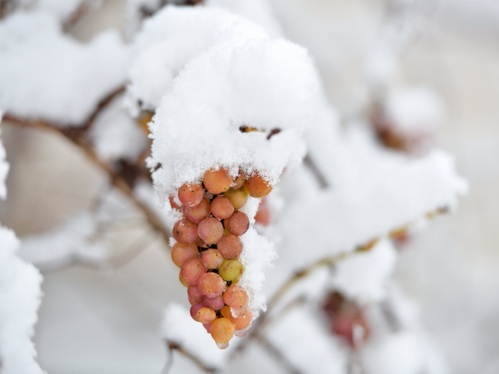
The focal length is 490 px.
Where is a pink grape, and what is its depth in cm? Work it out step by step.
Pixel: (222, 331)
Edges: (221, 348), (222, 318)
Size in the image = √((222 − 221)² + (348 − 318)²) = 30 px
Physical size ≈ 1.5 cm
Distance from the camera = focal length × physical size ÷ size in the image = 490 × 1.5 ÷ 30 = 24.5 cm
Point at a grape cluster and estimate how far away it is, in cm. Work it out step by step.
Pixel: (215, 250)
Edges: (215, 169), (216, 344)
Size in the image = √((216 − 215)² + (344 − 169)²) = 175 px
Physical size ≈ 8.6 cm
Distance from the camera = focal length × physical size ÷ size in the image = 490 × 8.6 ÷ 175 = 24.1 cm
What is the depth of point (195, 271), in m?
0.242
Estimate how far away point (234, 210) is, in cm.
24.1
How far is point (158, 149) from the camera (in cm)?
24.0
